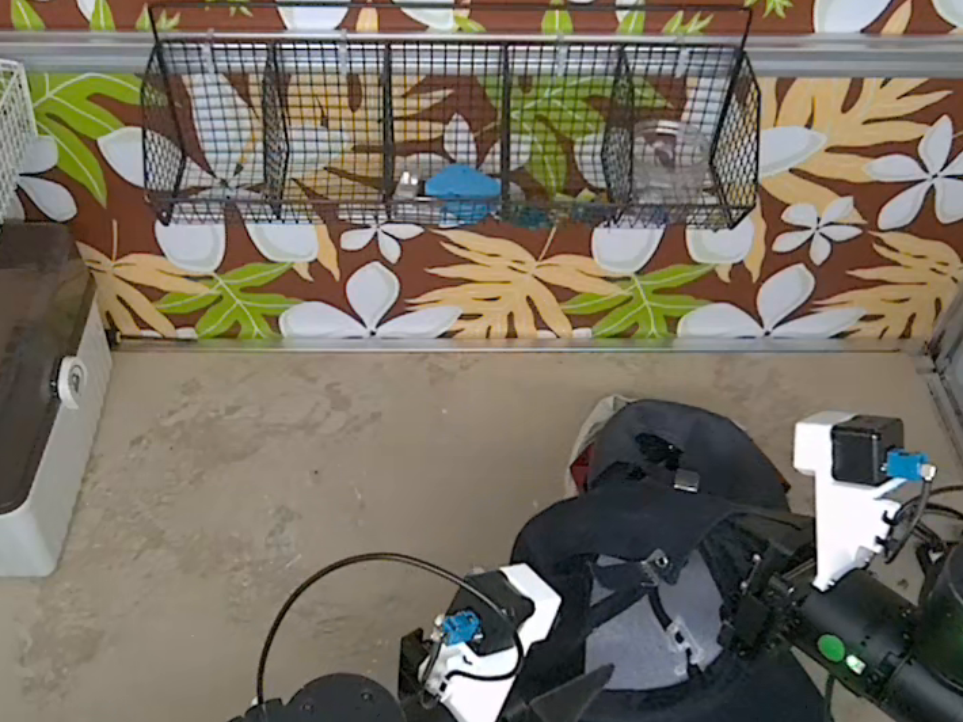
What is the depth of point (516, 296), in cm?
122.1
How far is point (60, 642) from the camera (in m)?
0.98
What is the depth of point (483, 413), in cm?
117.0
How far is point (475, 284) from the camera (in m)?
1.21
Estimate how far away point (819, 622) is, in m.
0.54
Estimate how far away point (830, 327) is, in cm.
126.4
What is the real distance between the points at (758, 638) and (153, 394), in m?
0.84
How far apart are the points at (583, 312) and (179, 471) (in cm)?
53.0
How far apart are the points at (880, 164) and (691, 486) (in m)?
0.44
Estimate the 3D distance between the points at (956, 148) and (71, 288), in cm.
96.7
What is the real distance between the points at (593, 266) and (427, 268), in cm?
19.6
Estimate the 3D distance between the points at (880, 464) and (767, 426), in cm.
67.2
